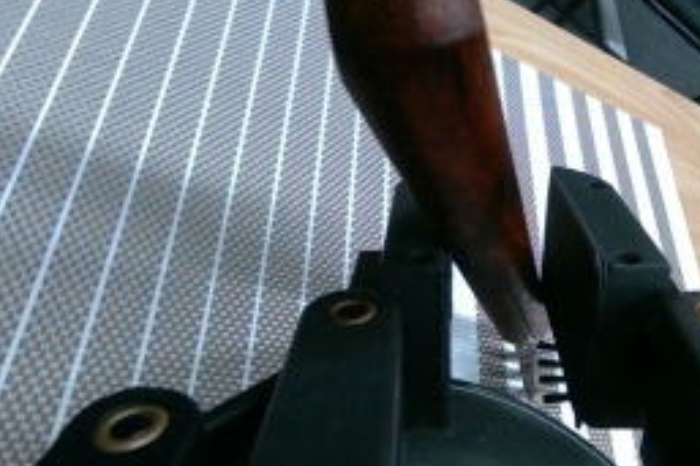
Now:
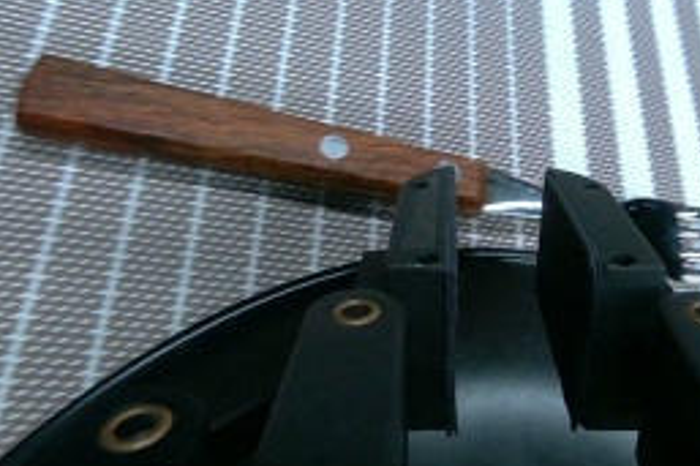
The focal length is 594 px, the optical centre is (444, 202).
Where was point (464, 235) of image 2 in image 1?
hidden
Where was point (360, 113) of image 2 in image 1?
[291, 244]
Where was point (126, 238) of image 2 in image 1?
[79, 352]
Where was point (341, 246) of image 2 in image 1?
[268, 362]
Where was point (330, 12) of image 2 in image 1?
[271, 155]
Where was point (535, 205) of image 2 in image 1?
hidden
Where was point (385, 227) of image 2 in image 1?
hidden
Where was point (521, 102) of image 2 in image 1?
hidden
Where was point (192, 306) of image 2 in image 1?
hidden
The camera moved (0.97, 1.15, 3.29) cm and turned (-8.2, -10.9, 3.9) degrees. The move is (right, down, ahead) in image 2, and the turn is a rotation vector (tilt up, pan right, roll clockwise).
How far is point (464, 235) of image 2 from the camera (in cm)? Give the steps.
Same point in image 1: hidden, so can't triangulate
Depth ≈ 14.5 cm
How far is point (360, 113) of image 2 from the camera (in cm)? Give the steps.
Same point in image 1: (291, 244)
Lens distortion: small
Without the rotation = (291, 244) rotated by (8.2, 10.9, -3.9) degrees = (408, 165)
Shift in y = 165 − 113 = 52 px
Pixels from centre = 165 − 202 = -37 px
Depth = (focal length × move down − pixels from centre × move ahead) / shift = (594 × 1.15 − (-37) × 3.29) / 52 = (683.1 − (-121.73)) / 52 = 804.83 / 52 = 15.5 cm
